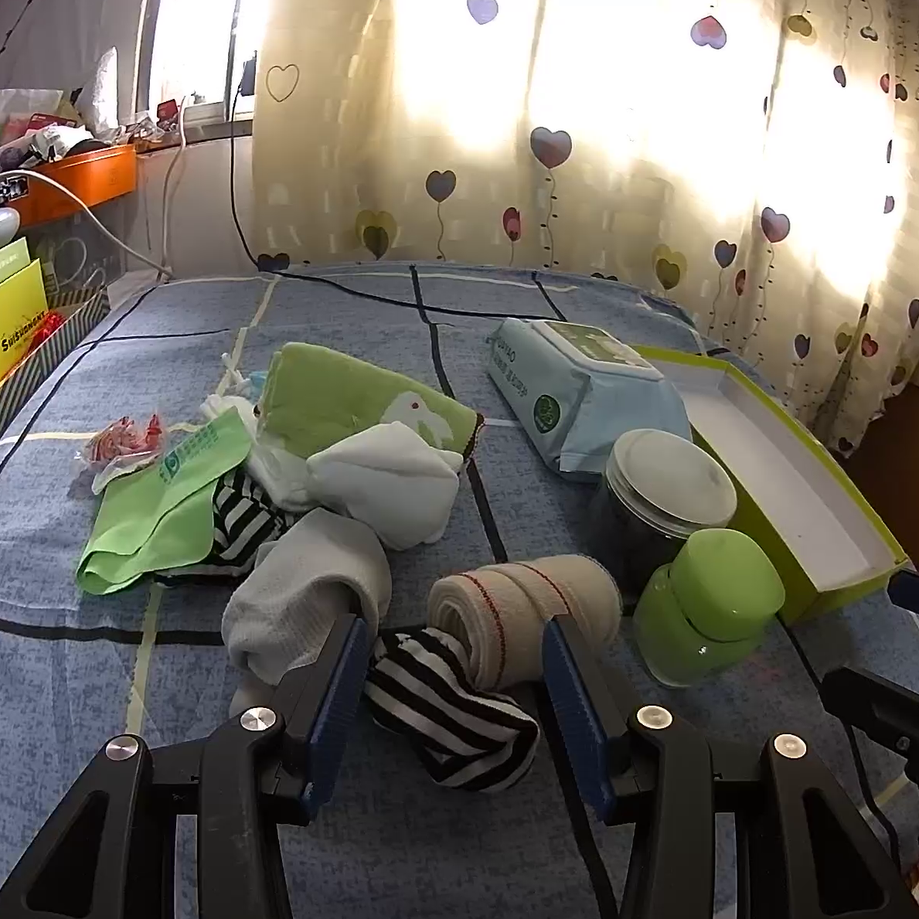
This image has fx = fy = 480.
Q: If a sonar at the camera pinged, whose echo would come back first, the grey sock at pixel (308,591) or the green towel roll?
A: the grey sock
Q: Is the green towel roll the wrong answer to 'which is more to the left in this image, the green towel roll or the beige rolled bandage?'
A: no
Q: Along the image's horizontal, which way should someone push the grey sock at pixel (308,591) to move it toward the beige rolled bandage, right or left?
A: right
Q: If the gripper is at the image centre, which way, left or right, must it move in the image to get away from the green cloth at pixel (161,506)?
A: right
